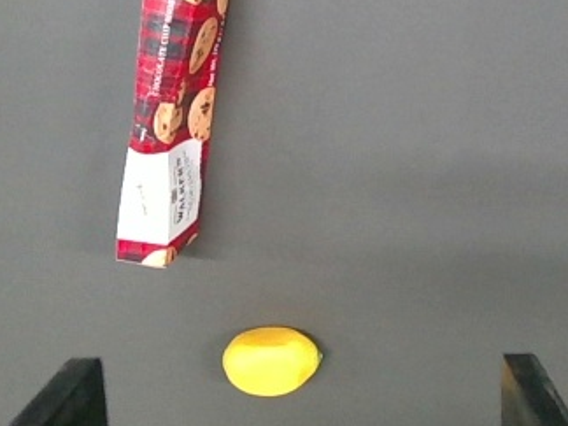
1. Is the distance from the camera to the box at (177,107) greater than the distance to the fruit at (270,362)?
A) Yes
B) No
B) No
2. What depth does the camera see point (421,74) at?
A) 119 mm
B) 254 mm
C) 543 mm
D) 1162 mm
C) 543 mm
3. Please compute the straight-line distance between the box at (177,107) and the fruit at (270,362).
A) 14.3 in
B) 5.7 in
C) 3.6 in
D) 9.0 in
D) 9.0 in
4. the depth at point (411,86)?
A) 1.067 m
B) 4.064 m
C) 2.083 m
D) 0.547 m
D) 0.547 m
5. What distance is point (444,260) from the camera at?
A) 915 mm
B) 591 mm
B) 591 mm
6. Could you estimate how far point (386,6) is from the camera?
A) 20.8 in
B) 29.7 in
A) 20.8 in
